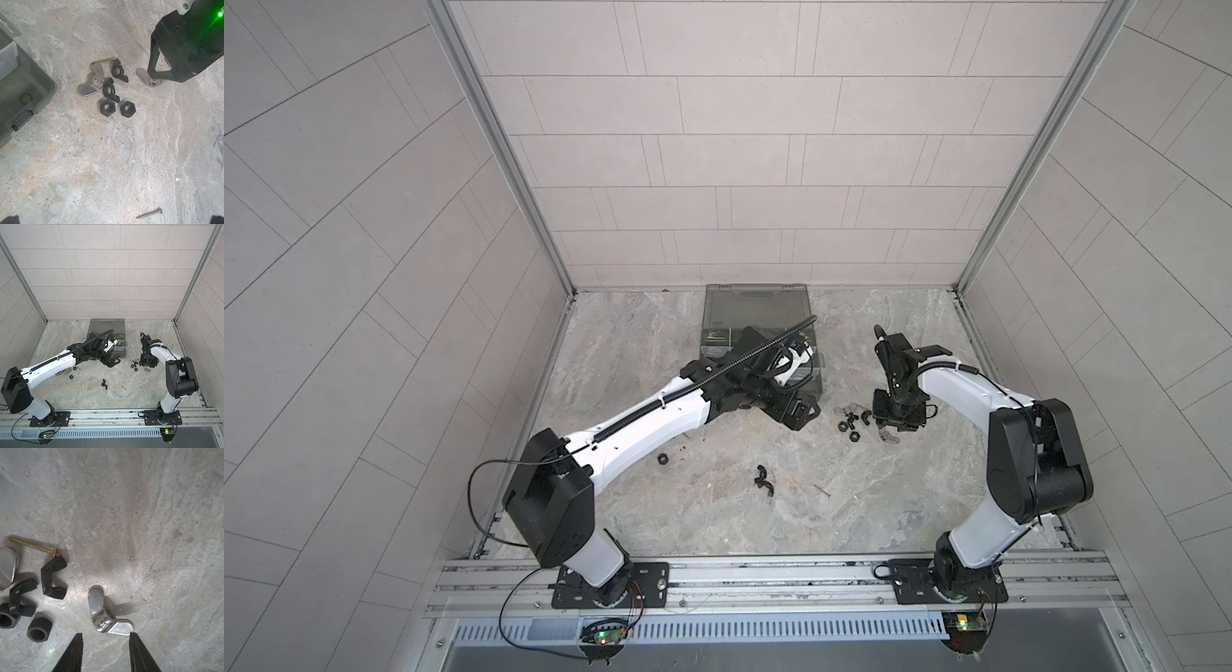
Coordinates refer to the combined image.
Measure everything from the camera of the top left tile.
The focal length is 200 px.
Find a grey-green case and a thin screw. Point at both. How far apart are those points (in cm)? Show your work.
Grey-green case: pixel (36, 82), depth: about 27.2 cm
Thin screw: pixel (149, 213), depth: about 28.8 cm
Difference in the image plane: about 23.4 cm
Depth difference = 28.8 - 27.2 = 1.6 cm
Total distance = sqrt(difference in the image plane^2 + depth difference^2) = sqrt(23.4^2 + 1.6^2) = 23.5 cm
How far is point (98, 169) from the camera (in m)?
0.28
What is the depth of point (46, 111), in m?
0.28
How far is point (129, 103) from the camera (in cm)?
31.4
